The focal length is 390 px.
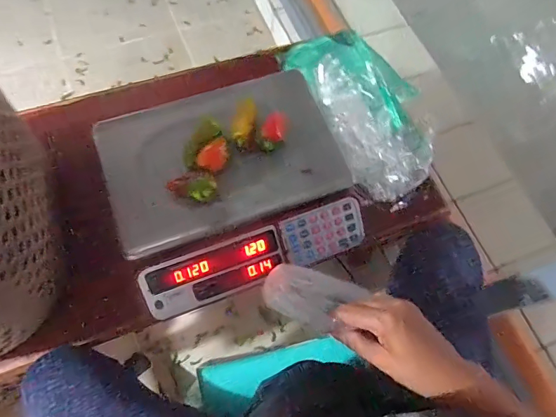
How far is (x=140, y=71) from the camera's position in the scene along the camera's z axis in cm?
130.9

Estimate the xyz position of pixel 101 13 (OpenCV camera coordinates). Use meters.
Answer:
(-0.624, -0.689, 1.387)

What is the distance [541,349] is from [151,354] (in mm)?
923

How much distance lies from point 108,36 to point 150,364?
3.562 feet

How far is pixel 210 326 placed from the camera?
994mm

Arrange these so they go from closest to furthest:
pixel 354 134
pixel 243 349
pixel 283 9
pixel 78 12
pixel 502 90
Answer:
pixel 354 134
pixel 243 349
pixel 502 90
pixel 283 9
pixel 78 12

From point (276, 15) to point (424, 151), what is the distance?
88.5 cm

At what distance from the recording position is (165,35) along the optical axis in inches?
53.95

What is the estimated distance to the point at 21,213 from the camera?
0.475m

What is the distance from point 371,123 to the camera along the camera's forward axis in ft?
2.069

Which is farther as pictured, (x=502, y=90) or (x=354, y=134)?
(x=502, y=90)

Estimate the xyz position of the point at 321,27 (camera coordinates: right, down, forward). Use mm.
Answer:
(133, -555, 1204)

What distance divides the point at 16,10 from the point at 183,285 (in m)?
1.401

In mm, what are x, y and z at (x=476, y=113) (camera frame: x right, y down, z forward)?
(679, -326, 1343)

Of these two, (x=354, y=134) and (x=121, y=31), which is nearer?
(x=354, y=134)

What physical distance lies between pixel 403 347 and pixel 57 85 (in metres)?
1.307

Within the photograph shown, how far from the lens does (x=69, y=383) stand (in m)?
0.491

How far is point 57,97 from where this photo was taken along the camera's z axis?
1222mm

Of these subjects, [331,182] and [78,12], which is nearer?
[331,182]

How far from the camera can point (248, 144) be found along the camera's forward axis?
0.578m

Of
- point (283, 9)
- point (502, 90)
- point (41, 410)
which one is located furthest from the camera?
point (283, 9)

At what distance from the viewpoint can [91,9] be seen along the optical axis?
1.394m

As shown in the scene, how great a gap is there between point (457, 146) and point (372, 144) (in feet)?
3.324
